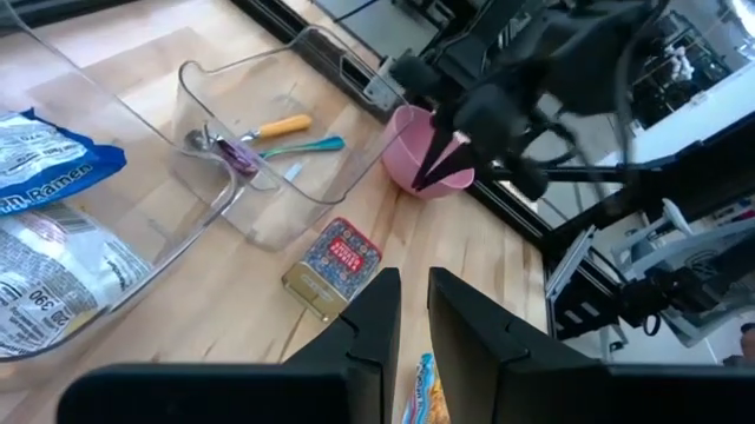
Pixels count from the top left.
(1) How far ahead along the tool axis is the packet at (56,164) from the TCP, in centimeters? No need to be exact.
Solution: 14 cm.
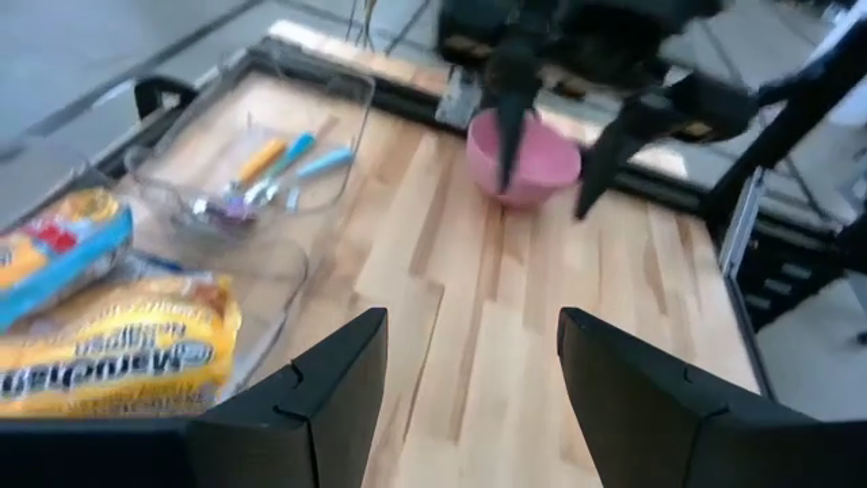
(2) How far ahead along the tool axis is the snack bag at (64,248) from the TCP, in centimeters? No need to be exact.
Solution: 16 cm.
